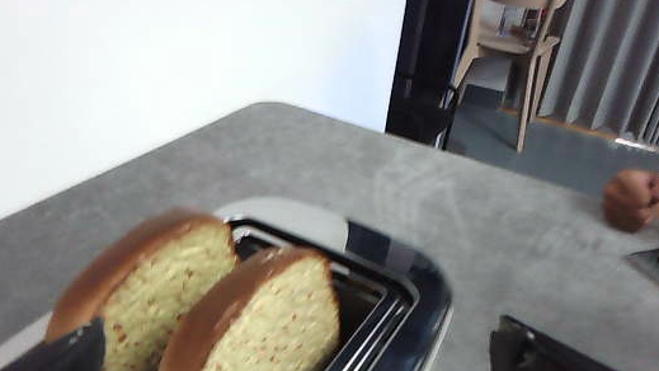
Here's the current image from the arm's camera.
Estimate the distance between the fingertips and the bread located at (x=260, y=361). (in cm) Round it. Return JSON. Answer: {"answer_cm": 11}
from the fingertips, is the toaster located at (x=394, y=297) under 20 centimetres away
Return JSON. Answer: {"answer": true}
